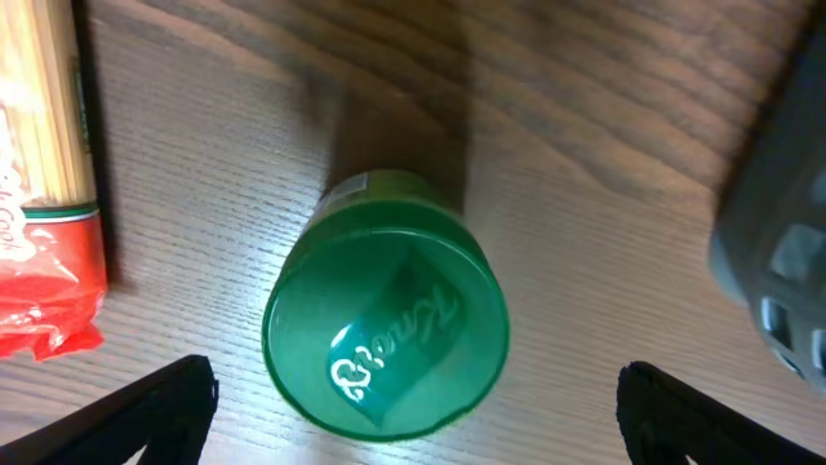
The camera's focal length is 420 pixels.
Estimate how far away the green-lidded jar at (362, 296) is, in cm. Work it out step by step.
True size ≈ 6.9 cm
Opposite edges: (302, 236), (473, 407)
Apparent size = sqrt((473 - 302)^2 + (407 - 236)^2) = 242 px
Depth = focal length * true size / apparent size = 420 * 6.9 / 242 = 12.0 cm
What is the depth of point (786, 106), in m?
0.178
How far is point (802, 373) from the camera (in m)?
0.159
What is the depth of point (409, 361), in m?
0.113
